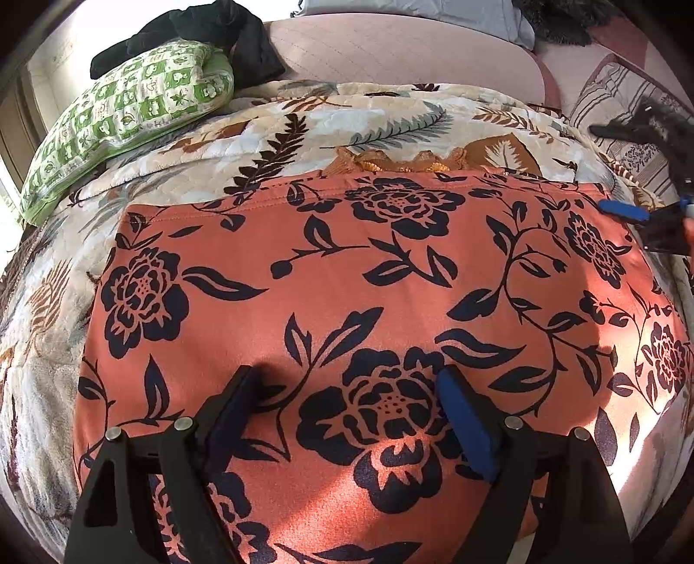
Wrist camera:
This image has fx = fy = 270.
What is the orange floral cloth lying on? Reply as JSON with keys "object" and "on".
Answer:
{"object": "orange floral cloth", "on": "leaf-print blanket"}
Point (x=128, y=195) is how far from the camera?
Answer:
about 23.7 cm
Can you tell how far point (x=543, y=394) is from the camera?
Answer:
about 8.8 cm
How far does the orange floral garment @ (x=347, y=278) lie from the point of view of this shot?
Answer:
about 12.4 cm
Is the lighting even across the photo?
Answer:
No, bright sunlight and shadow
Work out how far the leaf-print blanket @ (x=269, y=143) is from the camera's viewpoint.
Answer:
about 25.6 cm
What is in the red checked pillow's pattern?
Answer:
The checked pillow is green and white, not red.
